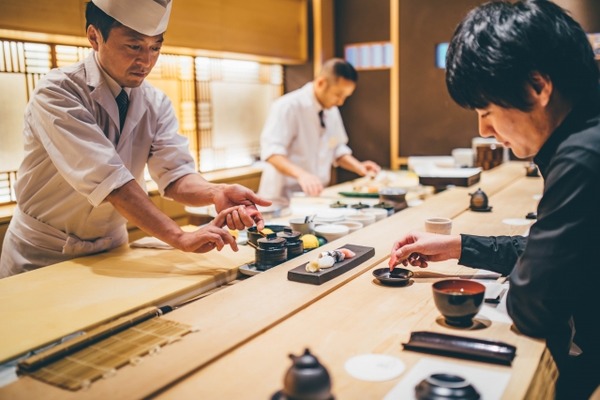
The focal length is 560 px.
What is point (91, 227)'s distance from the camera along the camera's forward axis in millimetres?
2428

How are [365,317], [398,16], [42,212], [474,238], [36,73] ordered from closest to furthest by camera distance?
1. [365,317]
2. [474,238]
3. [42,212]
4. [36,73]
5. [398,16]

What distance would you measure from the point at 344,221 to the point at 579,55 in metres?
1.59

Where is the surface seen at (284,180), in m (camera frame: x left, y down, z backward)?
(0.13, -0.17, -4.80)

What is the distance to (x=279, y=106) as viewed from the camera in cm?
474

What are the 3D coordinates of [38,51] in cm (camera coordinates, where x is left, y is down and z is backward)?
(198, -112, -421)

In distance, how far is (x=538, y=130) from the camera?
150 cm

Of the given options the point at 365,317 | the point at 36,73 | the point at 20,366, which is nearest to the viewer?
the point at 20,366

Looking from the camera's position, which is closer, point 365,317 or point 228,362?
point 228,362

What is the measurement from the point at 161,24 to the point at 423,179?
2414mm

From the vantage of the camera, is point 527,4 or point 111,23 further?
point 111,23

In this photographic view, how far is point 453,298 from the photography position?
144cm

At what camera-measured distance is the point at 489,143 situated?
537cm

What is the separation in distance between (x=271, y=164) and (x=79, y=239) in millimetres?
2348

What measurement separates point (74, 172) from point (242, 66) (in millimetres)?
4571

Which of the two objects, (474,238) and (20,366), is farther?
(474,238)

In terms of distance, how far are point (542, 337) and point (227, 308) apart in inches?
33.8

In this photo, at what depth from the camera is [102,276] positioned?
2.03 metres

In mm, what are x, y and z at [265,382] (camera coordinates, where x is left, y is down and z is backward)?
(74, 393, -1197)

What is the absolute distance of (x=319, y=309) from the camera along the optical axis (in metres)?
1.63

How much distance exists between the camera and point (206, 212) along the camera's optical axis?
3645mm

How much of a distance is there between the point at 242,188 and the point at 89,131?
72 centimetres

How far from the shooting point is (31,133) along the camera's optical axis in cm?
232
